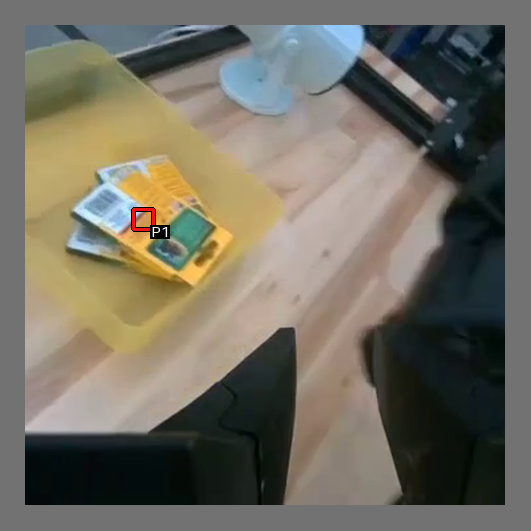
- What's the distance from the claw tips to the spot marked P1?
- Around 0.305 m
